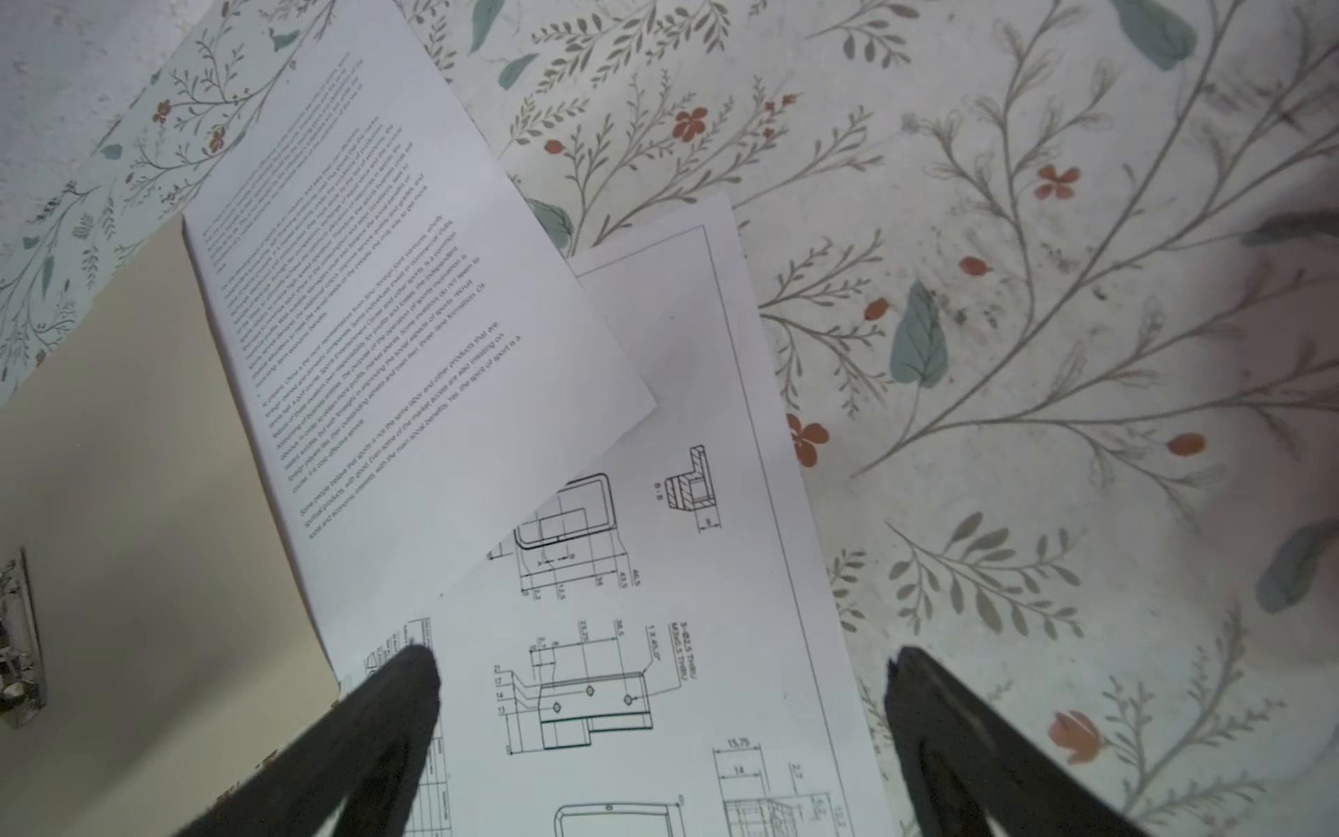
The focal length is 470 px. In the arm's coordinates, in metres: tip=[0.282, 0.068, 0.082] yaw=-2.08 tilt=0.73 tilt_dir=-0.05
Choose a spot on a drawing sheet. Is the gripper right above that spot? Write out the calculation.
Drawing sheet: pixel (653, 702)
Spot straight below the gripper: (734, 600)
Error right in the picture ≈ -0.030 m
Error up in the picture ≈ -0.034 m
Picture right, in the arm's axes = (cos(yaw), sin(yaw)) = (cos(-2.08), sin(-2.08)) = (-0.487, -0.873)
Picture up, in the arm's axes = (-sin(yaw), cos(yaw)) = (0.873, -0.487)
Move = error right * picture right + error up * picture up = -0.030 * (-0.487, -0.873) + (-0.034) * (0.873, -0.487) = (-0.015, 0.043) m
Goal = tip + move = (0.282, 0.068) + (-0.015, 0.043) = (0.267, 0.111) m
Length of the move = sqrt((-0.015)^2 + 0.043^2) = 0.046 m
Lined up (within 0.02 m)? 0.046 >= 0.02, so no
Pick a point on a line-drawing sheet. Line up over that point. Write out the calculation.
Line-drawing sheet: pixel (588, 690)
Spot straight below the gripper: (734, 600)
Error right in the picture ≈ -0.056 m
Error up in the picture ≈ -0.033 m
Picture right, in the arm's axes = (cos(yaw), sin(yaw)) = (cos(-2.08), sin(-2.08)) = (-0.487, -0.873)
Picture up, in the arm's axes = (-sin(yaw), cos(yaw)) = (0.873, -0.487)
Move = error right * picture right + error up * picture up = -0.056 * (-0.487, -0.873) + (-0.033) * (0.873, -0.487) = (-0.002, 0.065) m
Goal = tip + move = (0.282, 0.068) + (-0.002, 0.065) = (0.280, 0.133) m
Length of the move = sqrt((-0.002)^2 + 0.065^2) = 0.065 m
Lined up already (within 0.02 m)? 0.065 >= 0.02, so no
